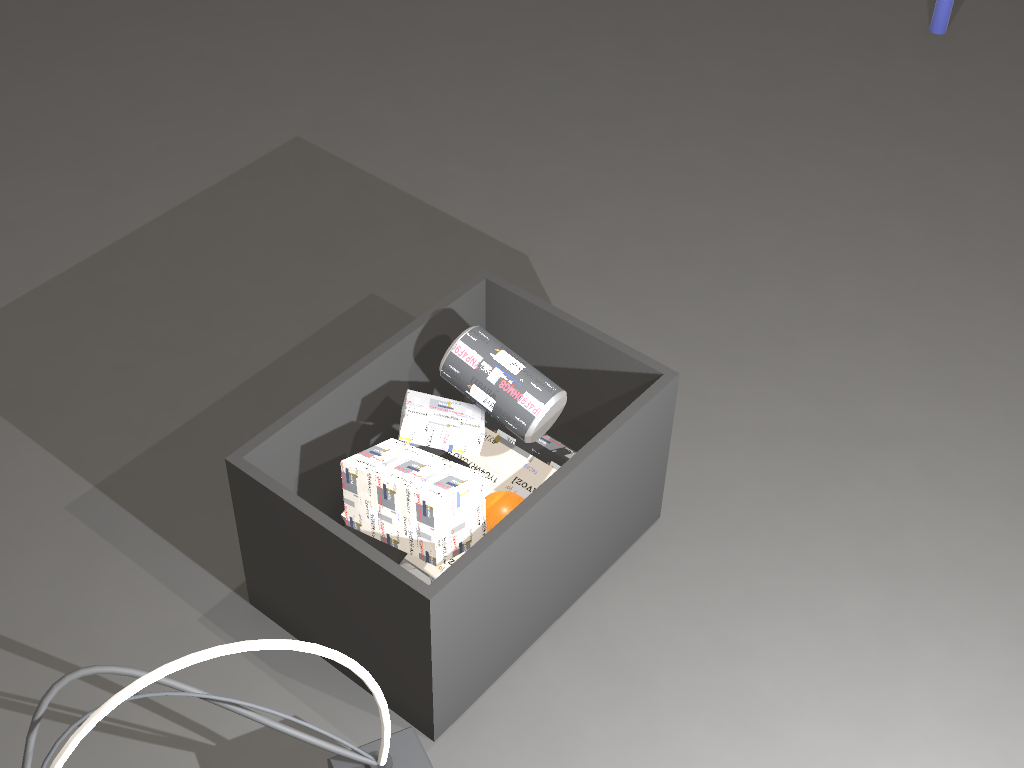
For this image, determine the depth of the can at (502, 384).
1.42 m
For this image, determine the depth of the box at (414, 500).
1.30 m
For this image, determine the depth of pixel (578, 8).
2.44 m
For this image, determine the depth of pixel (397, 694).
1.37 m
For this image, determine the depth of pixel (321, 498).
1.49 m
